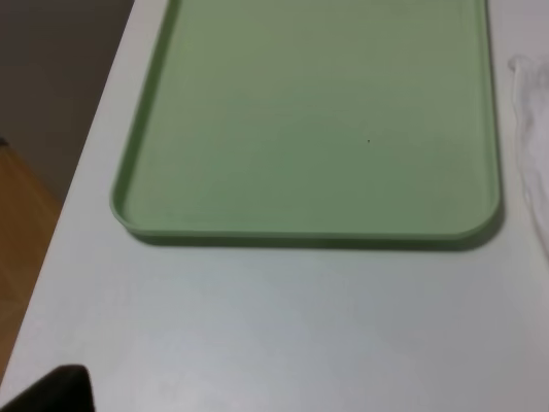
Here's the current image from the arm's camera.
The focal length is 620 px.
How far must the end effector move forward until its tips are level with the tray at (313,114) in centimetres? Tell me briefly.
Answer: Around 34.8 centimetres forward.
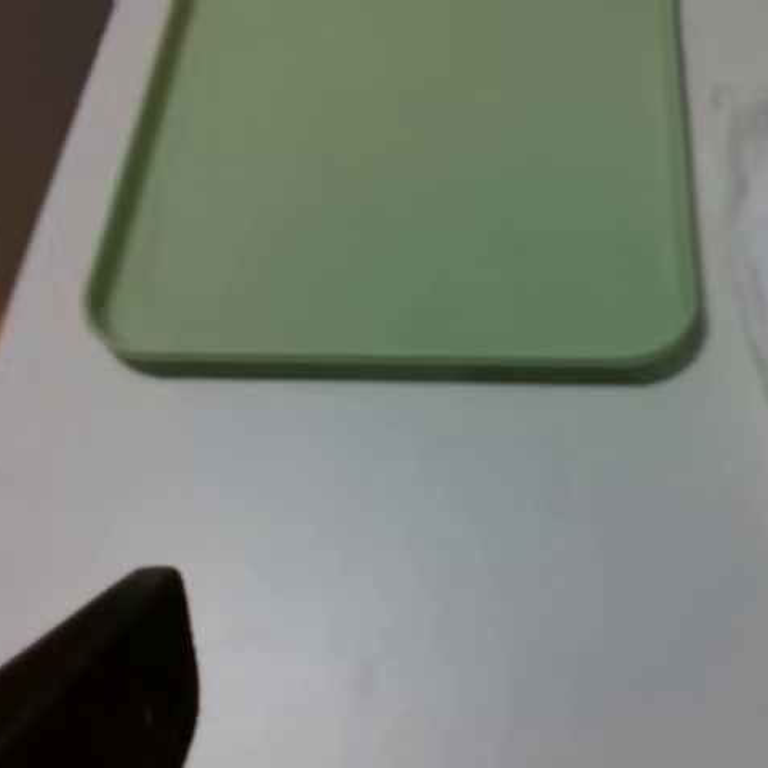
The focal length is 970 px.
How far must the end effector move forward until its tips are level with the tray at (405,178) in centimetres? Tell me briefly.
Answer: Around 33.9 centimetres forward.
